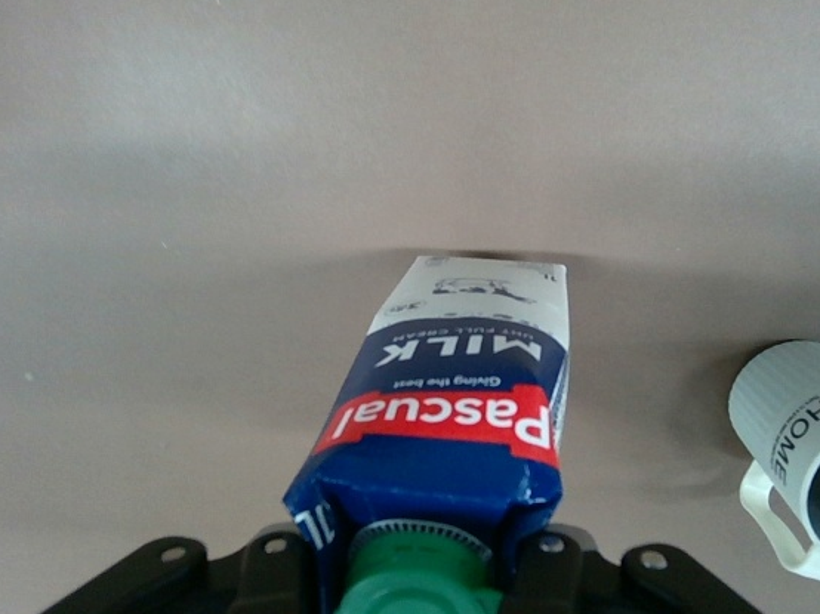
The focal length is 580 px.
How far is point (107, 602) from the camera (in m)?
0.097
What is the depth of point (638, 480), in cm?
36.2
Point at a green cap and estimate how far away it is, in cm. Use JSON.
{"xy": [419, 596], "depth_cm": 10.8}
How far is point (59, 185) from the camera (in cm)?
32.7
